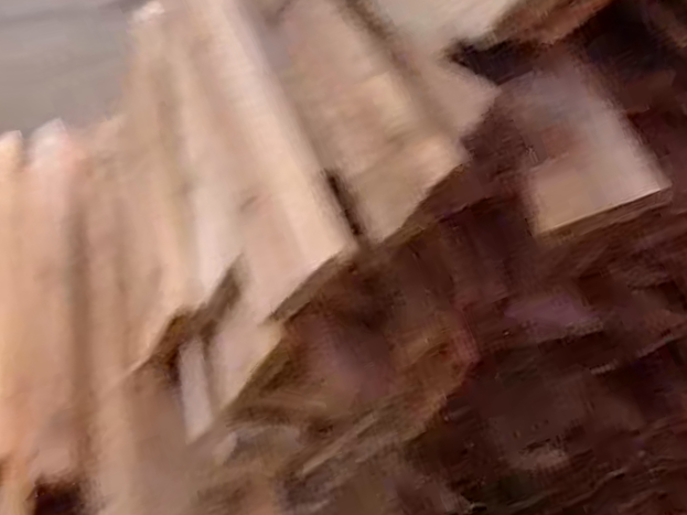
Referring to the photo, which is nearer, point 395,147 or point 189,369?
point 395,147

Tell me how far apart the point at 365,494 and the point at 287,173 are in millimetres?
623

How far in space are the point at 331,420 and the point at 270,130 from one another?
9.82 inches

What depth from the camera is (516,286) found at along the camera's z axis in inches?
26.62

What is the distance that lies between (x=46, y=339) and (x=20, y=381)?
0.052 m

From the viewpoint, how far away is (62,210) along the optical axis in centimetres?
87.5

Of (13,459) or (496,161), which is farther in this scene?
(13,459)

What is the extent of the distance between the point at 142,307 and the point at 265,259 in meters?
0.176

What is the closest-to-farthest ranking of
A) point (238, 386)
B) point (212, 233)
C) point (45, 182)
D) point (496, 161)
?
point (496, 161) → point (238, 386) → point (212, 233) → point (45, 182)

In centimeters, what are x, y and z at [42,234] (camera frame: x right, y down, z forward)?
(-34.1, -2.8, 85.4)

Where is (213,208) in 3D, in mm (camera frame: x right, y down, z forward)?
(-110, -42, 625)

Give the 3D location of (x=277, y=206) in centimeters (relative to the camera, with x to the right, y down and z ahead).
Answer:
(-5.0, -3.9, 55.2)

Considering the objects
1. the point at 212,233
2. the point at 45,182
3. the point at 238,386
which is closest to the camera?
the point at 238,386

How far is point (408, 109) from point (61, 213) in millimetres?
514

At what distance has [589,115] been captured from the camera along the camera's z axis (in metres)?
0.506

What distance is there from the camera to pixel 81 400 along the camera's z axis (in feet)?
2.370

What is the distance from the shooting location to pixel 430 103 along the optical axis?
51.9 cm

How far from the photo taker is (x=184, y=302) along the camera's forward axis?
24.41 inches

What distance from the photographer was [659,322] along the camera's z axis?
70.5 cm

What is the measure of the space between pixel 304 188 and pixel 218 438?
7.87 inches

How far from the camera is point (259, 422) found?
0.572 meters

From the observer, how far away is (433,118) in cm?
51.1

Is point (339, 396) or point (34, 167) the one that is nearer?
point (339, 396)
